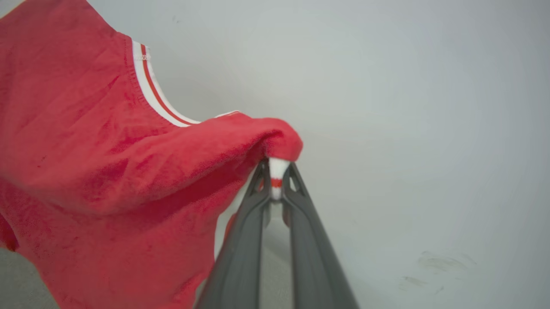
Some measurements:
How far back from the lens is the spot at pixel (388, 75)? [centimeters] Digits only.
31
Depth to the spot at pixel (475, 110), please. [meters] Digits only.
0.29
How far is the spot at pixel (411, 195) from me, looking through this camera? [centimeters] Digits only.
40
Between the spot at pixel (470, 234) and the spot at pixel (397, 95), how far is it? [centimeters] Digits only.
32
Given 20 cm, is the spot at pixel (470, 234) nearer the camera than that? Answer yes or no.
no
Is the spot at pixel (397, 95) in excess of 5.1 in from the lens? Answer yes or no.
yes
